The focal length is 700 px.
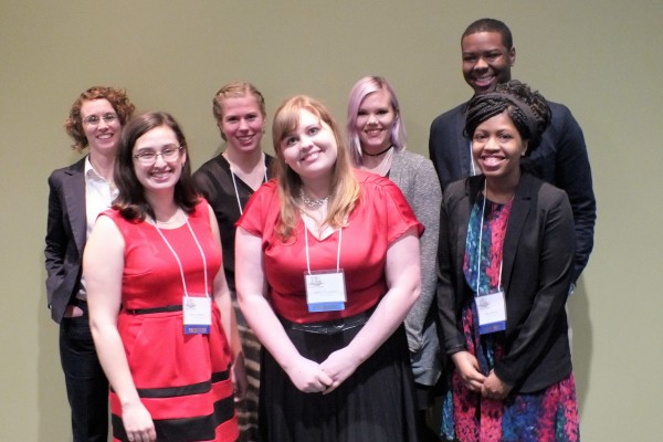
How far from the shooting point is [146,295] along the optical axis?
2.06m

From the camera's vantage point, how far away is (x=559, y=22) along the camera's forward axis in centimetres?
297

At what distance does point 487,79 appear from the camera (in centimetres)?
253

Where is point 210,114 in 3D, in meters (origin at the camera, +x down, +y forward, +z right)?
(-0.47, 3.14, -0.54)

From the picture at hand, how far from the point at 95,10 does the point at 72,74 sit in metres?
0.30

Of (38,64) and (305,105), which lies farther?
(38,64)

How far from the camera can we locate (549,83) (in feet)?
9.82

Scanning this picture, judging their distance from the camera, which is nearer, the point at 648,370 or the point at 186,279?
the point at 186,279

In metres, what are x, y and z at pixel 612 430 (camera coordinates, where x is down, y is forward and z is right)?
(0.94, 3.17, 1.26)

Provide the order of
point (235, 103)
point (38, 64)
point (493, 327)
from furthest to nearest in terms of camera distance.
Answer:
1. point (38, 64)
2. point (235, 103)
3. point (493, 327)

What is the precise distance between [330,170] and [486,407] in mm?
847

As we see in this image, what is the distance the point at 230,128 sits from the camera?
269cm

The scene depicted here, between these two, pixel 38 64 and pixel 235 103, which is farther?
pixel 38 64

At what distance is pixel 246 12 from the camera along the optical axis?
3070mm

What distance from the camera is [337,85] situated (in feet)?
10.1

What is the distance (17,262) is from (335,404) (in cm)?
193

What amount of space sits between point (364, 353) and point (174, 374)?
22.0 inches

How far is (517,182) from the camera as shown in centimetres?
212

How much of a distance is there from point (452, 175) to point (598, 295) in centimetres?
103

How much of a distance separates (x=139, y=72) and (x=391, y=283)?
5.54ft

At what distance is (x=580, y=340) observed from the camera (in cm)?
313

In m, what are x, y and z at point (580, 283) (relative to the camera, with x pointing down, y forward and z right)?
(0.27, 3.10, 1.09)

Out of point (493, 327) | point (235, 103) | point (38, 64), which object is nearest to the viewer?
point (493, 327)
